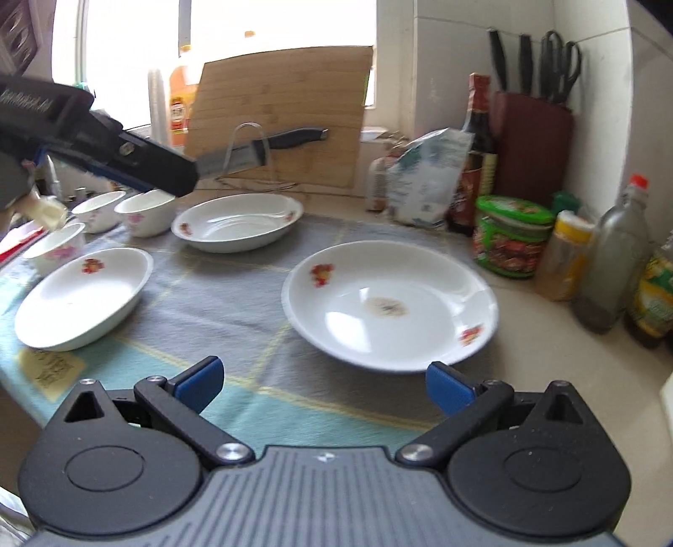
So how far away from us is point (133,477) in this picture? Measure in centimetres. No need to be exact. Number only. 4
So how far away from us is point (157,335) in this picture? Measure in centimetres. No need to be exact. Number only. 26
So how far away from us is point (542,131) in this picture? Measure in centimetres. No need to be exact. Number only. 32
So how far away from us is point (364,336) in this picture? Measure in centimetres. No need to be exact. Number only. 26
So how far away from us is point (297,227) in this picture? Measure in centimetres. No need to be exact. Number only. 45
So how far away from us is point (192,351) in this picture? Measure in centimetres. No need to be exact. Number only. 25
